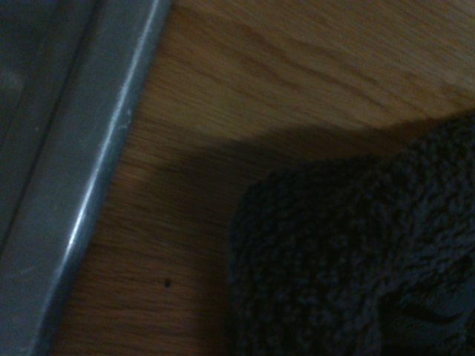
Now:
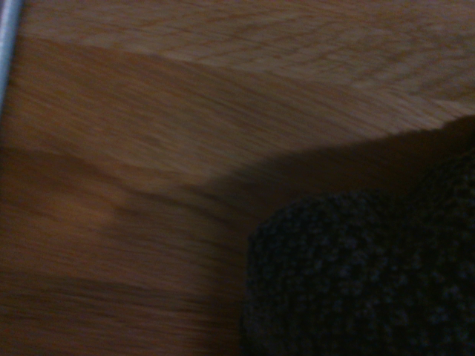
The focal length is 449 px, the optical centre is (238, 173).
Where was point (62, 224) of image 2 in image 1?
[225, 86]
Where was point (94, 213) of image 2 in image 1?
[256, 81]
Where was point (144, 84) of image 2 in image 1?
out of view
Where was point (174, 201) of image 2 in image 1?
[335, 80]
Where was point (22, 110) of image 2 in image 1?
out of view
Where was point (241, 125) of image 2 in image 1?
[406, 16]
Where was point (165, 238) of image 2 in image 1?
[323, 114]
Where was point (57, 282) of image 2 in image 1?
[215, 141]
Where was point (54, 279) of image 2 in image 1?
[213, 138]
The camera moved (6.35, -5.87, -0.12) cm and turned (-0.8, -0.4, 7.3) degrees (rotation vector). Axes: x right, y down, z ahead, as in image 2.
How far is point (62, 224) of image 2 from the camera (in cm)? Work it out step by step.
Same point in image 1: (225, 86)
Lens distortion: small
Without the rotation = (225, 86) rotated by (0.8, 0.4, -7.3) degrees = (217, 82)
Disparity in x = 217 - 62 = 155 px
Pixels from centre = 217 - 238 = -21 px
Depth = (focal length · move right - pixels from centre · move ahead) / disparity = (449 · 6.35 - (-21) · (-0.12)) / 155 = (2851.15 - 2.52) / 155 = 2848.63 / 155 = 18.4 cm
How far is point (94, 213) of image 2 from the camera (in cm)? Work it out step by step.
Same point in image 1: (256, 81)
Lens distortion: small
Without the rotation = (256, 81) rotated by (0.8, 0.4, -7.3) degrees = (247, 73)
Disparity in x = 247 - 94 = 153 px
Pixels from centre = 247 - 238 = 9 px
Depth = (focal length · move right - pixels from centre · move ahead) / disparity = (449 · 6.35 - 9 · (-0.12)) / 153 = (2851.15 - (-1.08)) / 153 = 2852.23 / 153 = 18.6 cm
